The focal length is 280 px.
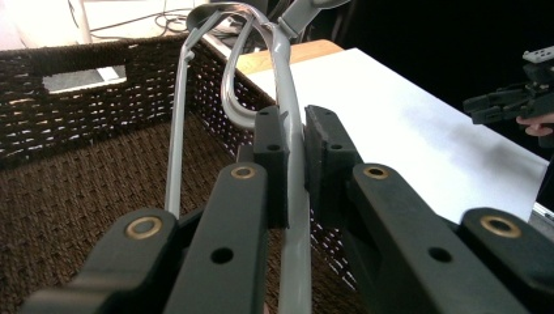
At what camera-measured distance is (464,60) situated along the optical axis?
88.3cm

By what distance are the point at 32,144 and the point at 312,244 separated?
32.6 centimetres

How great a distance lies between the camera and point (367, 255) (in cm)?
7.7

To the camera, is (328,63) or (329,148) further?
(328,63)

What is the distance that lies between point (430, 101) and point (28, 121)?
2.442ft

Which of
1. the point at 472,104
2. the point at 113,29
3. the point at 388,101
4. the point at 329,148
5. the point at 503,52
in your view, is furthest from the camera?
the point at 113,29

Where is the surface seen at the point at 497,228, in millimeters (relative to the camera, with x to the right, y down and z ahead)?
(49, 16, 63)

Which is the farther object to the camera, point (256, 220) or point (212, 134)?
point (212, 134)

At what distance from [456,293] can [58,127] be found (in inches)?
15.24

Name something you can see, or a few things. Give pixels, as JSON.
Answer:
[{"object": "grey hanger", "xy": [281, 72]}]

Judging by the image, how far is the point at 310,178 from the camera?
0.332ft

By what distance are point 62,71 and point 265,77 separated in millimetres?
353

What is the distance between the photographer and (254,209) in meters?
0.07

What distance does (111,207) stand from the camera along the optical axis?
0.29 m

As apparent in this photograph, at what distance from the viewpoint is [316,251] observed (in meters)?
0.31

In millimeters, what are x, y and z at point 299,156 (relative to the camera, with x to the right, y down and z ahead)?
(9, 0, 109)

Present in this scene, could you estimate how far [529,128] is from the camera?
0.49 metres

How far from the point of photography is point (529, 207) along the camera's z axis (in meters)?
0.46
